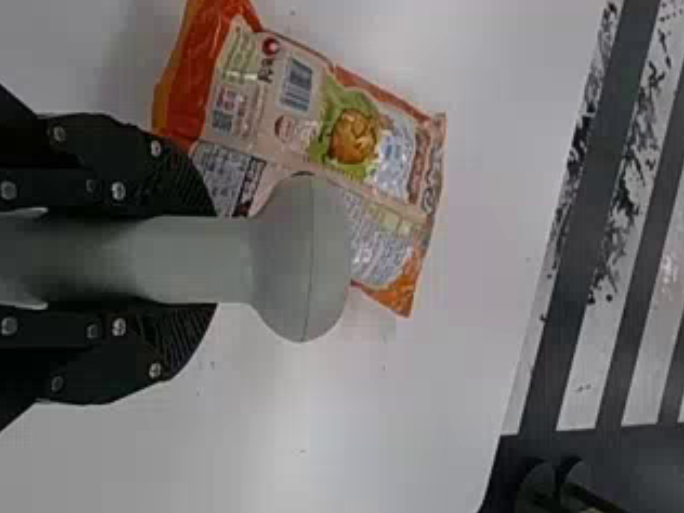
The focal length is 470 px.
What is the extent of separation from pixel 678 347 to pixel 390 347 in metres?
3.360

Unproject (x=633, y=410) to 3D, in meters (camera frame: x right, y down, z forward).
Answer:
(1.703, 0.900, 2.666)

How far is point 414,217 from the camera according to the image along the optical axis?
34.7 centimetres

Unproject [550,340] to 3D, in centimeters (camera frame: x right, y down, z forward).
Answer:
(91.7, 37.1, 202.3)

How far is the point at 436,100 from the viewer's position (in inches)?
16.80

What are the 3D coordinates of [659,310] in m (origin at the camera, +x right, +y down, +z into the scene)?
(1.872, 0.320, 2.684)

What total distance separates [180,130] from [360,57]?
6.88 inches

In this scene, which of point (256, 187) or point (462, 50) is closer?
point (256, 187)

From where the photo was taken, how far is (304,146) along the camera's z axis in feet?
0.927

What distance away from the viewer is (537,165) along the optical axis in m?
0.528

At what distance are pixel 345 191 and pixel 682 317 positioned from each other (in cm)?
343.8

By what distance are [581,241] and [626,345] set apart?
2.805 ft

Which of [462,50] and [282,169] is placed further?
[462,50]

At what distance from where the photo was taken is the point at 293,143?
0.913ft

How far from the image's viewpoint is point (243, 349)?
1.142 feet

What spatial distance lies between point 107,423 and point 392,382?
0.790 ft

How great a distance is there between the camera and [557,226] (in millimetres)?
1924

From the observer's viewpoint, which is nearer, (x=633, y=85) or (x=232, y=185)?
(x=232, y=185)

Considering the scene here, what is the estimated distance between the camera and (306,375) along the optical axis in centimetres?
38.2

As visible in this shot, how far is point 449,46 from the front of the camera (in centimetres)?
42.7

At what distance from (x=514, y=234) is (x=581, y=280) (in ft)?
5.967

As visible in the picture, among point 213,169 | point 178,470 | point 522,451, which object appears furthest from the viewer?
point 522,451

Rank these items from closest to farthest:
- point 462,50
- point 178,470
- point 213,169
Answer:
point 213,169
point 178,470
point 462,50
